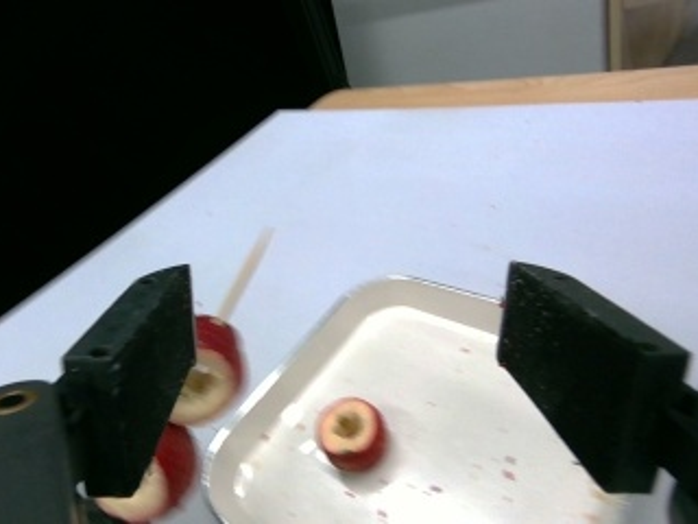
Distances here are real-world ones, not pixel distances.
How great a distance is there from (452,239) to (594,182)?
0.09 meters

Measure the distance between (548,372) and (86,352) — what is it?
0.08 meters

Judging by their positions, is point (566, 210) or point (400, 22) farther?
point (400, 22)

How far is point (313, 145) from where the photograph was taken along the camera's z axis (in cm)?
49.8

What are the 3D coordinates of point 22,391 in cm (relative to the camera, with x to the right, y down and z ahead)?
(-4.5, 1.8, 6.1)

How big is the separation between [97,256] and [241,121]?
1.01 meters

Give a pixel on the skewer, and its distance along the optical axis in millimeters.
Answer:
(243, 276), 354 millimeters

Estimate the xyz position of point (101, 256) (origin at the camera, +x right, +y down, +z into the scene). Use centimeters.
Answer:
(-25.6, -0.6, 46.8)

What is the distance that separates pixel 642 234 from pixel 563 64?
1.34m

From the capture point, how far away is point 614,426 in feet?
0.25

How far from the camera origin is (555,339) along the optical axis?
0.09m

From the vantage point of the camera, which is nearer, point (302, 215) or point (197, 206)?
point (302, 215)

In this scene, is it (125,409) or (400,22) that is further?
(400,22)

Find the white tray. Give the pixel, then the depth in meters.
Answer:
[459, 391], 0.218 meters

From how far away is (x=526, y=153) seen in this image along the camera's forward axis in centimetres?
34.9

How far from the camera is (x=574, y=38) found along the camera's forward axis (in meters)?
1.34

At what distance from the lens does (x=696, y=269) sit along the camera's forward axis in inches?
9.11

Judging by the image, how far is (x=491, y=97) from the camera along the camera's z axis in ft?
1.56

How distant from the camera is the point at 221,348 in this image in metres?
0.13
